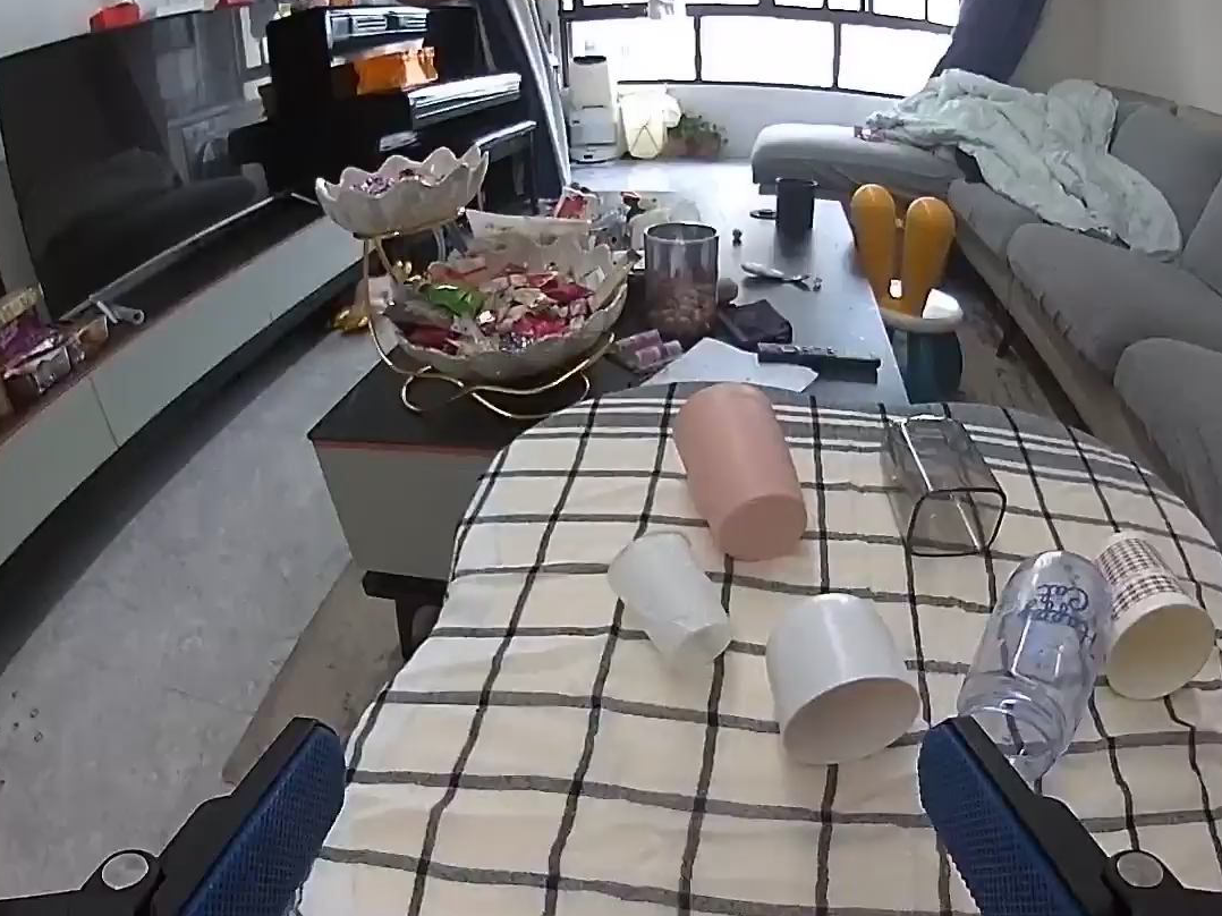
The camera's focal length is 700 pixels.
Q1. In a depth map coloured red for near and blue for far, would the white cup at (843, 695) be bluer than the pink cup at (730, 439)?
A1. No

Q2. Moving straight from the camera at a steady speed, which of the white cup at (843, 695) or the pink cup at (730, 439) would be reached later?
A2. The pink cup

